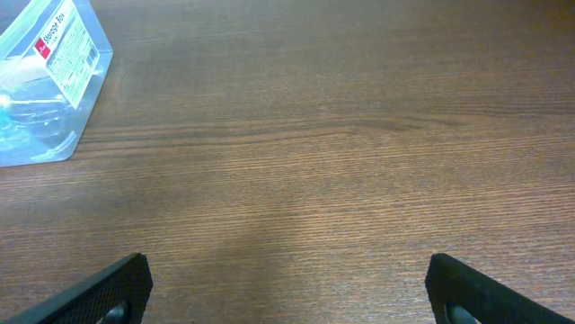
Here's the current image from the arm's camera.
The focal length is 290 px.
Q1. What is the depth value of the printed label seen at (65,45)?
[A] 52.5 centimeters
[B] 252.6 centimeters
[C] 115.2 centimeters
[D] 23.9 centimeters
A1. [D] 23.9 centimeters

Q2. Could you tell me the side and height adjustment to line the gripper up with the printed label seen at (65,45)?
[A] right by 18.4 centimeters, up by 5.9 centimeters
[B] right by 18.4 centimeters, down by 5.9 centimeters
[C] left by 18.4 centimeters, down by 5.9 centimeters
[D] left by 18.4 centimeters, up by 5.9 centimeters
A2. [D] left by 18.4 centimeters, up by 5.9 centimeters

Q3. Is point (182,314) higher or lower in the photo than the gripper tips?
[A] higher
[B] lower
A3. [B] lower

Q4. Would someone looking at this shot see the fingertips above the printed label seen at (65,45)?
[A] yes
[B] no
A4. [B] no

